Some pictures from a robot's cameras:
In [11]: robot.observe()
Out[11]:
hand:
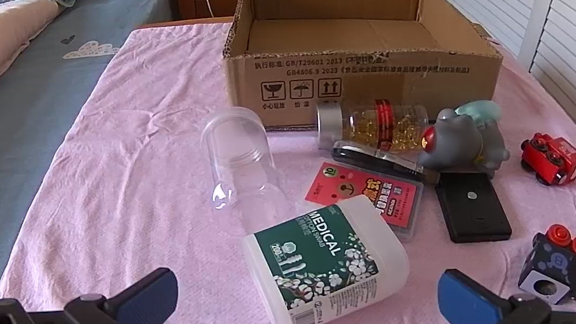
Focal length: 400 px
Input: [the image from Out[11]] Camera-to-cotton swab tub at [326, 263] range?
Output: 8.4 inches
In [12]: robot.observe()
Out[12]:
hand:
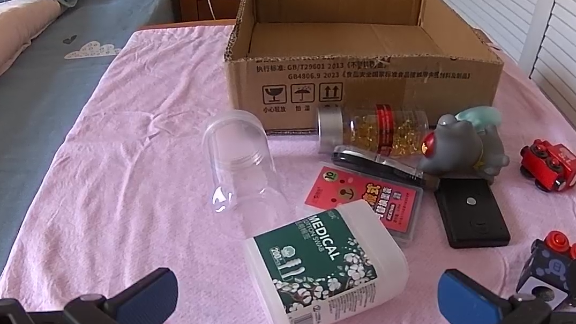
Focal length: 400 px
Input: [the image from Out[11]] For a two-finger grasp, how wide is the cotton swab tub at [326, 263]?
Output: 3.3 inches
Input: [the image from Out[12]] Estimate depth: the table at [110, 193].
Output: 12.0 inches
